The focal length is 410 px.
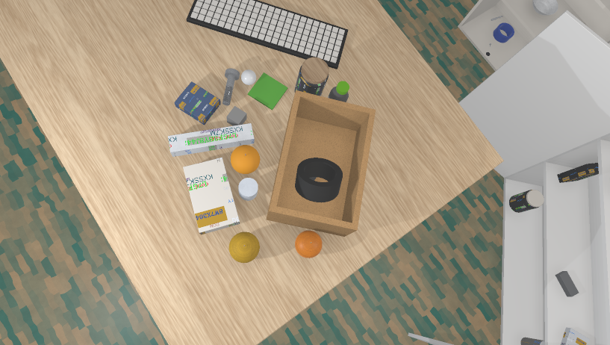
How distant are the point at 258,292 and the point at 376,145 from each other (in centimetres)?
48.5

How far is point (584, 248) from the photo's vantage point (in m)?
1.729

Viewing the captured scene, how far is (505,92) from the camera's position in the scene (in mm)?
1697

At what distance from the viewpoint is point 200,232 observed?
934 mm

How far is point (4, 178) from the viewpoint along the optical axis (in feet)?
5.753

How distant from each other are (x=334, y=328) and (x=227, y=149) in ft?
3.620

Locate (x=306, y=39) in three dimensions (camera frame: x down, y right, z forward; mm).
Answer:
(-372, 4, 1138)

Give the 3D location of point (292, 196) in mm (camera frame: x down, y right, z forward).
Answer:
(59, -32, 1025)

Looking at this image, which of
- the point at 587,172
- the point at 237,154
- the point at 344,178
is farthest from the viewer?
the point at 587,172

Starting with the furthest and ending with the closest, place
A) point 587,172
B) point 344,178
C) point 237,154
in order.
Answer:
point 587,172 > point 344,178 > point 237,154

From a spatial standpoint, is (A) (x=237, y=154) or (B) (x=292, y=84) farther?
(B) (x=292, y=84)

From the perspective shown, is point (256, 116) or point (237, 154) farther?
point (256, 116)

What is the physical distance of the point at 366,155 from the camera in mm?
957

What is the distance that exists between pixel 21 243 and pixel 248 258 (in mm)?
1313

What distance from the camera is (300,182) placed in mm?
927

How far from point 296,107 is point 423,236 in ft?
4.087

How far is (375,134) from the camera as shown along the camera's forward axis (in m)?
1.108

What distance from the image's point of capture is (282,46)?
1.124m

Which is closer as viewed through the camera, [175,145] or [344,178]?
[175,145]

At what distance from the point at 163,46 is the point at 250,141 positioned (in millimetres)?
357

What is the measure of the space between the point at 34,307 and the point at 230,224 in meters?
1.220

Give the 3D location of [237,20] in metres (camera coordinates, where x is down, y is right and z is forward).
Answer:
(-0.419, -0.185, 1.122)

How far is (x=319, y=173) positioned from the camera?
0.998 m
